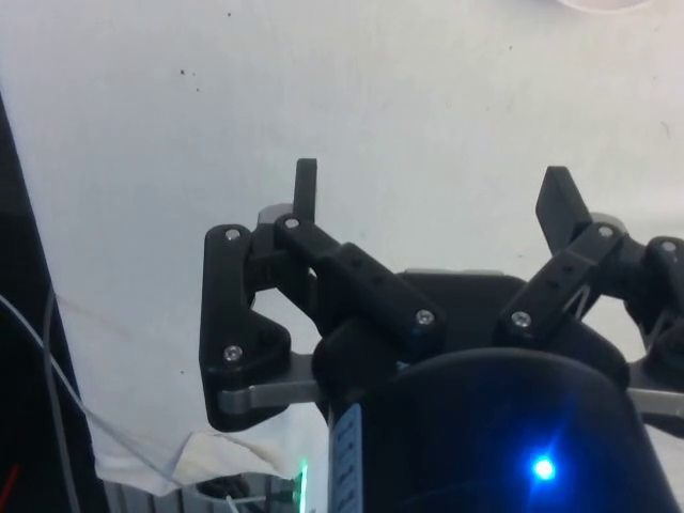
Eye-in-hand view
What's the length of the vector from the surface at (270,452) to the surface at (118,337)? (in inches) No need to be exact. Tell me briefly.
Answer:
About 10 in apart.
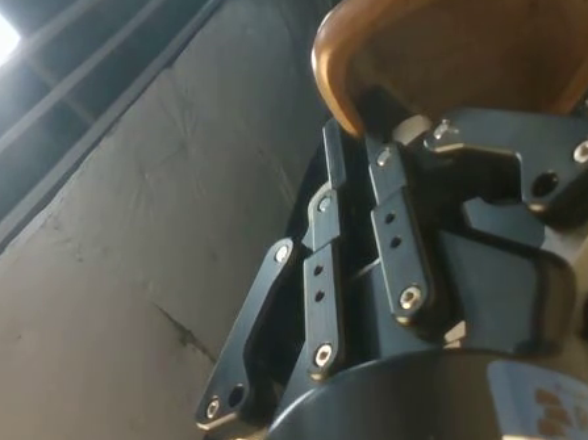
What's the length of the vector from the surface at (90,242) to the surface at (4,243)? (in inches) No need to be exact. Tell me briefly.
Answer:
About 10 in apart.
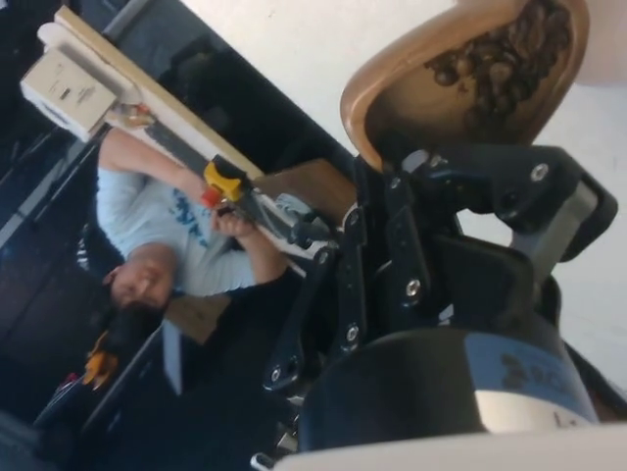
What's the length of the vector from the surface at (162,89) to the surface at (36,172)? (in inches) No need to be exact. Tell me briefly.
Answer:
About 98 in apart.
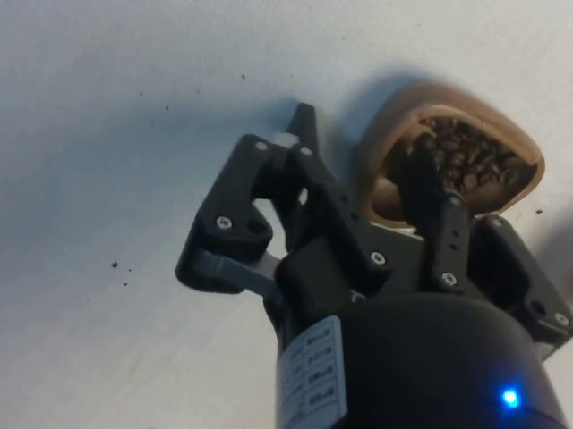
What's the length of the vector from the surface at (456,107) to the surface at (60,137)? (in inches) No need to be exact. Tell me briefly.
Answer:
About 7 in apart.
